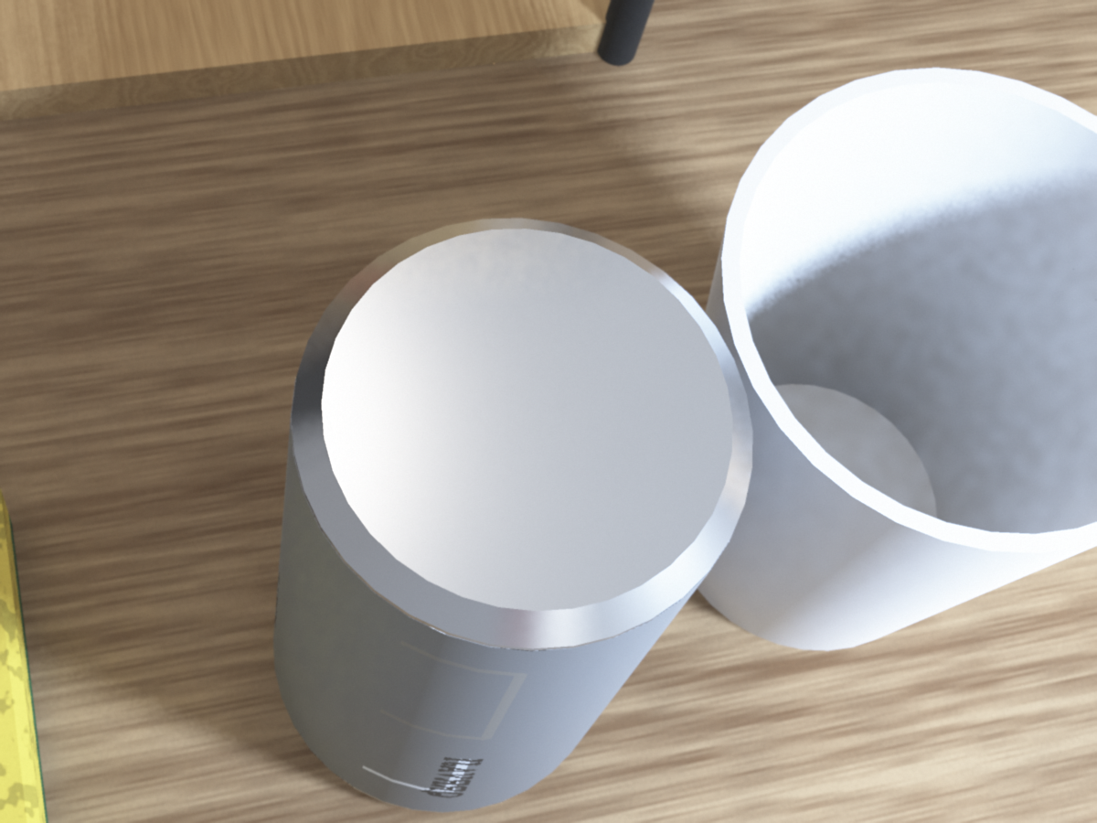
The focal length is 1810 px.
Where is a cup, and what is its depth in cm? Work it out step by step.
Position in the image: (910, 353)
Opposite edges: (896, 71), (896, 629)
Apparent size = 629 - 71 = 558 px
Actual size ≈ 10.6 cm
Distance from the camera = focal length · actual size / apparent size = 1810 · 10.6 / 558 = 34.4 cm
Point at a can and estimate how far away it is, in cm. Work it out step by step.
Position in the image: (495, 504)
Opposite edges: (284, 499), (731, 534)
Apparent size = √((731 - 284)² + (534 - 499)²) = 448 px
Actual size ≈ 6.5 cm
Distance from the camera = focal length · actual size / apparent size = 1810 · 6.5 / 448 = 26.3 cm
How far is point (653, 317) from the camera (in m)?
0.261
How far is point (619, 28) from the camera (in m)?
0.412
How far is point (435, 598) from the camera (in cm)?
24.1
